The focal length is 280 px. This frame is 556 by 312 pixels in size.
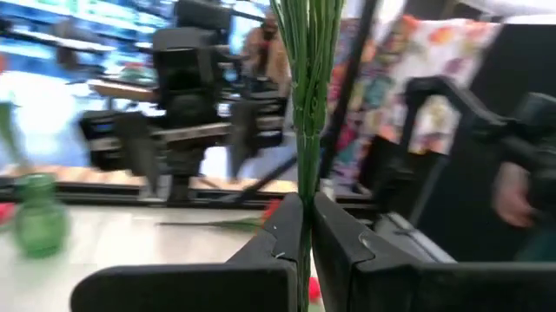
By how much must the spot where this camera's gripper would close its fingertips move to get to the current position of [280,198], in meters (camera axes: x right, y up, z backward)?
(-0.012, -0.095, -0.693)

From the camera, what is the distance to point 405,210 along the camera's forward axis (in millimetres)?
2656

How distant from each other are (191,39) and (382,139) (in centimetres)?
277.8

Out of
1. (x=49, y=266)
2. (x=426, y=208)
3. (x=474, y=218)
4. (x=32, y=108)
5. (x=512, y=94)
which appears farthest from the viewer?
(x=32, y=108)

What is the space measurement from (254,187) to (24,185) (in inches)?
17.37

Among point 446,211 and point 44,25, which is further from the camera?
point 44,25

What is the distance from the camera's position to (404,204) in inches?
104.95

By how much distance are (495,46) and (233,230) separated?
232.0 centimetres

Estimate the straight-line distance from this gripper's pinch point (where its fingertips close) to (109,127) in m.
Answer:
0.205

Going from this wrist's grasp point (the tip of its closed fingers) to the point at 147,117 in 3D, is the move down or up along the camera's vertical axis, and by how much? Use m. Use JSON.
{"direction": "up", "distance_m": 0.054}

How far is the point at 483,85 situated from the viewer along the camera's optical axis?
203.6 centimetres

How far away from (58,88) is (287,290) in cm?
475.5

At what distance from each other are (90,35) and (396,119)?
3.792m

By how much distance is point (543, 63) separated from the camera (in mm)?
1724

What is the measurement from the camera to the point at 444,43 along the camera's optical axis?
2240mm

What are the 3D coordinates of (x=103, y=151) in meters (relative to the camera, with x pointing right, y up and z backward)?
(-0.152, 0.007, -0.240)

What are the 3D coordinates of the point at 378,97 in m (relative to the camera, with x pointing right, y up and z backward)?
(0.981, 0.618, -2.826)

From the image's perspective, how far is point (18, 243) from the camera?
1.435ft

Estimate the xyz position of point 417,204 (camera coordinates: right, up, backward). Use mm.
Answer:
(1236, -419, -2536)

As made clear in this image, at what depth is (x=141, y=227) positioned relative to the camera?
0.581 meters

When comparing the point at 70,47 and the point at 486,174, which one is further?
the point at 70,47

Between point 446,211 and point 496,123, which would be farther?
point 446,211

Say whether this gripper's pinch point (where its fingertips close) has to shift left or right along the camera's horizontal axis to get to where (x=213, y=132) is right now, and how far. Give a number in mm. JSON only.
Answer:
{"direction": "left", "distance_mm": 75}

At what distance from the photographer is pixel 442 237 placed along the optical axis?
2.315 metres

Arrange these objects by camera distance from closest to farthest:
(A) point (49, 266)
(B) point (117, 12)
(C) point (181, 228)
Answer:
(A) point (49, 266) → (C) point (181, 228) → (B) point (117, 12)

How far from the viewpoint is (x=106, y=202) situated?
622 millimetres

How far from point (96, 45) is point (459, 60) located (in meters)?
4.049
